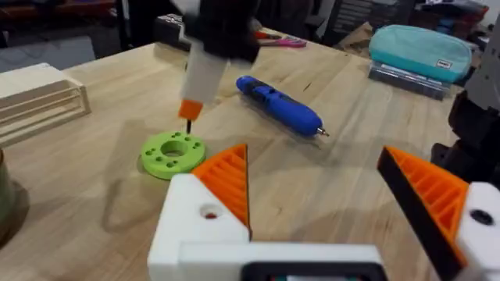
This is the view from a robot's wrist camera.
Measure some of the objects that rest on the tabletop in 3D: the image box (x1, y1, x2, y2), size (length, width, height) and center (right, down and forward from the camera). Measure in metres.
green round disc: [141, 132, 205, 180]; [0.084, 0.079, 0.021]; [-0.107, 0.024, 0.400] m

